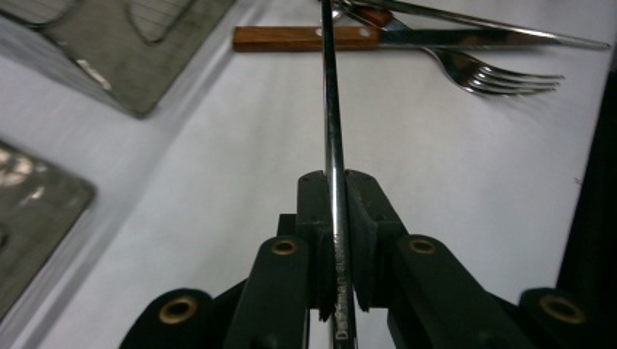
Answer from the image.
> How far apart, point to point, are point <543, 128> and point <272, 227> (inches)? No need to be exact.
6 in.
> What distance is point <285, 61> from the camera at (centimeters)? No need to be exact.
21 cm.
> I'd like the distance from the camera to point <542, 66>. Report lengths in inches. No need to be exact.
8 in.
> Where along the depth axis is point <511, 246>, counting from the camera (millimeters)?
157 mm.
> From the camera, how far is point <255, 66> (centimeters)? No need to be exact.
21 cm.
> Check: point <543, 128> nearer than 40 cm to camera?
Yes.
